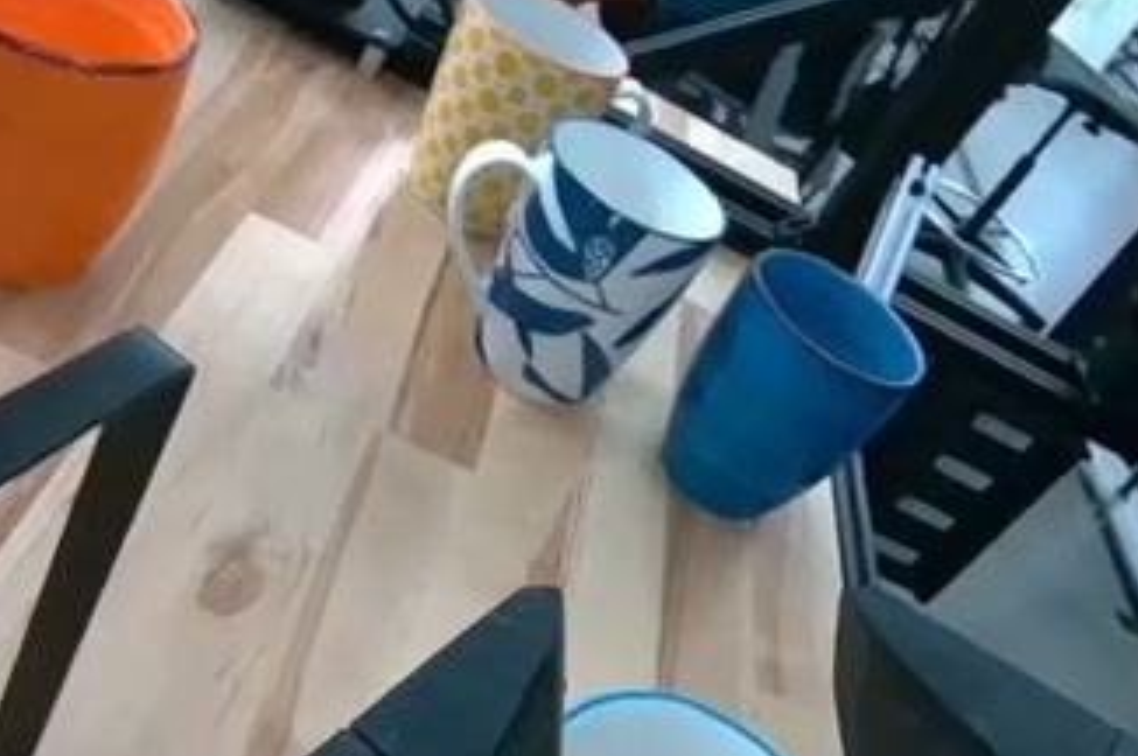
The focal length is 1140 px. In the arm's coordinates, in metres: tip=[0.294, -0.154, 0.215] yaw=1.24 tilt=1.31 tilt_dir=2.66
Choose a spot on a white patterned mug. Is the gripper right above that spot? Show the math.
White patterned mug: pixel (618, 218)
Going straight down, the gripper lands: below the picture
Error right in the picture ≈ 0.049 m
Error up in the picture ≈ 0.336 m
Picture right, in the arm's axes = (cos(yaw), sin(yaw)) = (cos(1.24), sin(1.24)) = (0.325, 0.946)
Picture up, in the arm's axes = (-sin(yaw), cos(yaw)) = (-0.946, 0.325)
Move = error right × picture right + error up × picture up = 0.049 × (0.325, 0.946) + 0.336 × (-0.946, 0.325) = (-0.302, 0.156) m
Goal = tip + move = (0.294, -0.154) + (-0.302, 0.156) = (-0.008, 0.002) m
Distance to move = √((-0.302)² + 0.156²) = 0.340 m
Lined up (within 0.02 m)? 0.340 ≥ 0.02, so no
